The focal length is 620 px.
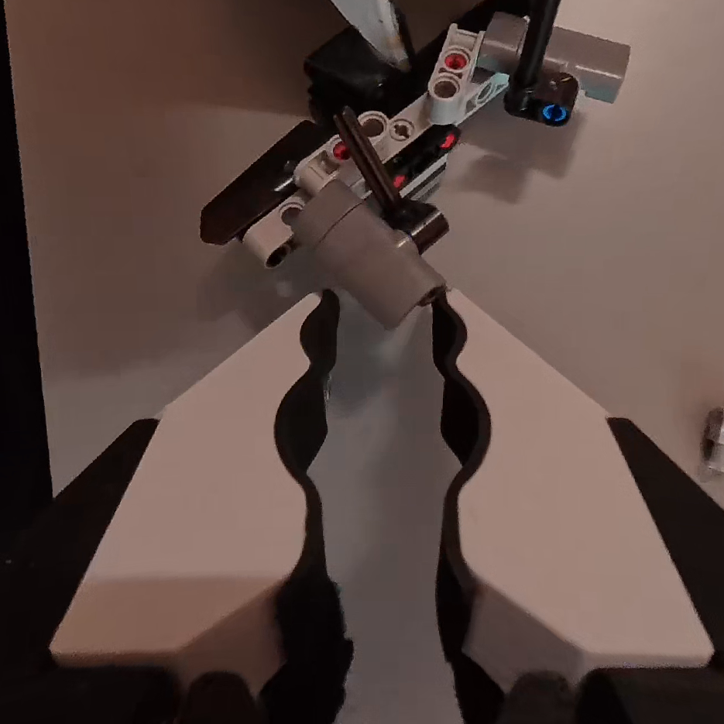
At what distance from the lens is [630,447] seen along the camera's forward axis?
87 millimetres

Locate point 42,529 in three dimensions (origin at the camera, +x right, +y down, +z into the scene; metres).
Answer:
(-0.038, 0.020, 0.077)

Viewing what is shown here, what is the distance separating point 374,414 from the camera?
0.165m

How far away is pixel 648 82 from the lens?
156 mm

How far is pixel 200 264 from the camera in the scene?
0.548ft

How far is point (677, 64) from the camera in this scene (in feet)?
0.510

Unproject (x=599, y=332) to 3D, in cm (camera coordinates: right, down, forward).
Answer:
(6.3, -0.8, 16.0)

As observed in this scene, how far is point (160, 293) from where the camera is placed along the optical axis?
0.168 metres

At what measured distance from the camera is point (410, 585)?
0.167 metres

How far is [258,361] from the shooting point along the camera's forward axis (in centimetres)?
10.7

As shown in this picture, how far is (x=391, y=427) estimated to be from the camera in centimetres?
16.5
